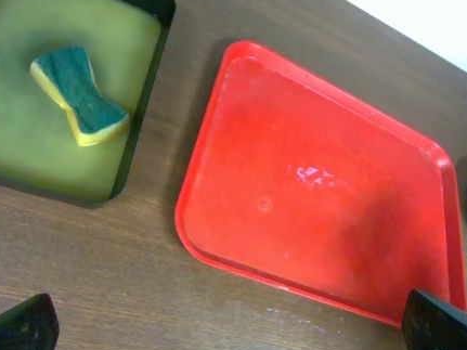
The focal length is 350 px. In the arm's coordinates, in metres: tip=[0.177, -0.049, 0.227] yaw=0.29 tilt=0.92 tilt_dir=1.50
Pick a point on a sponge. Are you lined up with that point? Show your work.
Sponge: pixel (62, 73)
Spot straight below the gripper: (114, 322)
Error right in the picture ≈ -0.078 m
Error up in the picture ≈ 0.216 m
Picture right, in the arm's axes = (cos(yaw), sin(yaw)) = (cos(0.29), sin(0.29)) = (0.958, 0.286)
Picture up, in the arm's axes = (-sin(yaw), cos(yaw)) = (-0.286, 0.958)
Move = error right · picture right + error up · picture up = -0.078 · (0.958, 0.286) + 0.216 · (-0.286, 0.958) = (-0.137, 0.185) m
Target = tip + move = (0.177, -0.049) + (-0.137, 0.185) = (0.040, 0.136) m
Length of the move = √((-0.137)² + 0.185²) = 0.230 m
Lined up (within 0.02 m)? 0.230 ≥ 0.02, so no
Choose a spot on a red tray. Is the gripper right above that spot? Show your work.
Red tray: pixel (316, 207)
Spot straight below the gripper: (114, 322)
Error right in the picture ≈ 0.222 m
Error up in the picture ≈ 0.134 m
Picture right, in the arm's axes = (cos(yaw), sin(yaw)) = (cos(0.29), sin(0.29)) = (0.958, 0.286)
Picture up, in the arm's axes = (-sin(yaw), cos(yaw)) = (-0.286, 0.958)
Move = error right · picture right + error up · picture up = 0.222 · (0.958, 0.286) + 0.134 · (-0.286, 0.958) = (0.174, 0.192) m
Target = tip + move = (0.177, -0.049) + (0.174, 0.192) = (0.351, 0.143) m
Length of the move = √(0.174² + 0.192²) = 0.259 m
Lined up (within 0.02 m)? 0.259 ≥ 0.02, so no
